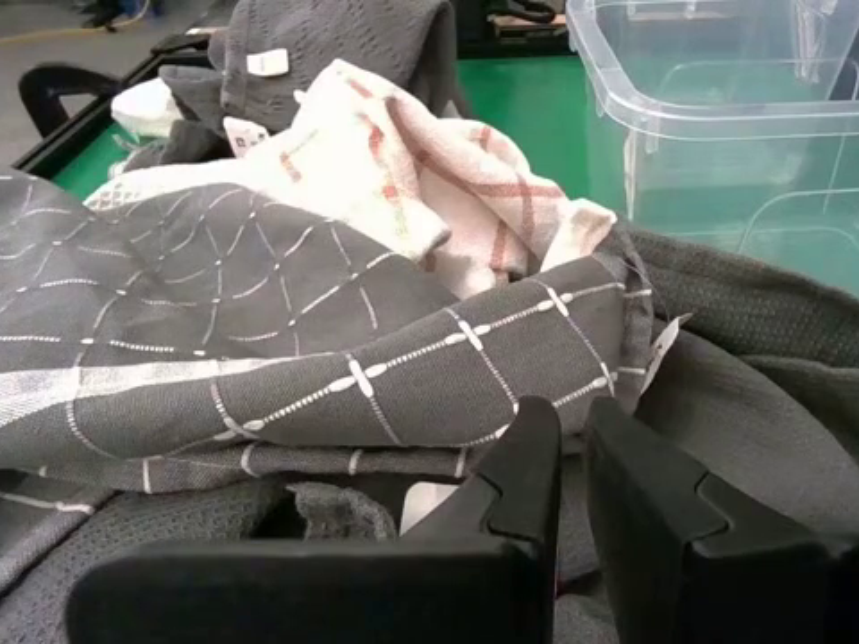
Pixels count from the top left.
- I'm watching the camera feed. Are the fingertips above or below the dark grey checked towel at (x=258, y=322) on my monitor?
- below
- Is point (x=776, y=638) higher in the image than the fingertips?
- no
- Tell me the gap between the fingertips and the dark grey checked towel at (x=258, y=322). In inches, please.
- 6.6 in
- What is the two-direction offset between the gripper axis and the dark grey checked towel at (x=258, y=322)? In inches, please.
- 4.5 in left, then 0.9 in down
